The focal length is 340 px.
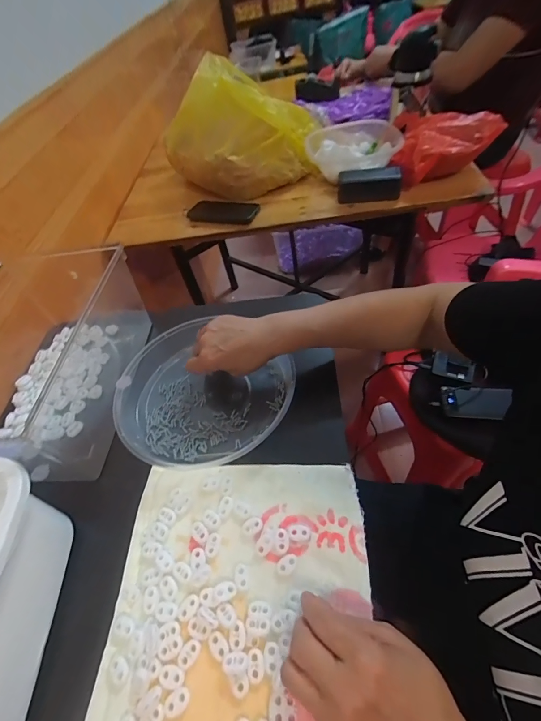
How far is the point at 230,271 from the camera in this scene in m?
1.743

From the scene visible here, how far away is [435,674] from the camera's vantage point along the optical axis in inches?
9.77

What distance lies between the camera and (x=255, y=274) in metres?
1.752

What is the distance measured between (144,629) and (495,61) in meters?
1.681

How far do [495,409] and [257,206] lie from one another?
0.666 metres

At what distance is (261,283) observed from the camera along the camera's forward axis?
181.6 centimetres

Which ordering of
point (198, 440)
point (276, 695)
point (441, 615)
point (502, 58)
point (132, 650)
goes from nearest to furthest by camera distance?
point (276, 695), point (132, 650), point (198, 440), point (441, 615), point (502, 58)

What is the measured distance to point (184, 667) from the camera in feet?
0.968

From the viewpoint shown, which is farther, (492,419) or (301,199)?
(301,199)

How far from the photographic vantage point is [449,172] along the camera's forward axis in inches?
30.26

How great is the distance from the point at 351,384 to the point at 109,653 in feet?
3.046

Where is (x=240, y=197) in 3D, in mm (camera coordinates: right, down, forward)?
(-75, -410, 867)

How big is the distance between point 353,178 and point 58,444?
0.744m

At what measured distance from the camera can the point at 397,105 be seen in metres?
0.829

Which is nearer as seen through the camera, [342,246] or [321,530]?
[321,530]

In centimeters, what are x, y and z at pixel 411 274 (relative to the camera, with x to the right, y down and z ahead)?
(65.9, -40.3, 160.9)

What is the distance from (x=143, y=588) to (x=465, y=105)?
166.9 centimetres

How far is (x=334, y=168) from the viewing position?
782 millimetres

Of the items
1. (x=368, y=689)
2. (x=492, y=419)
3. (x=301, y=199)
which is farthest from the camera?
(x=301, y=199)

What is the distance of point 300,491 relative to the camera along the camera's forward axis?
1.234 ft

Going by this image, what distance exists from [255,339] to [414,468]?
569 mm

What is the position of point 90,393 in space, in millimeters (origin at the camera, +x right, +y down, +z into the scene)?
(-265, 48, 507)

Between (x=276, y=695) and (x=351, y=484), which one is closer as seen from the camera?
(x=276, y=695)
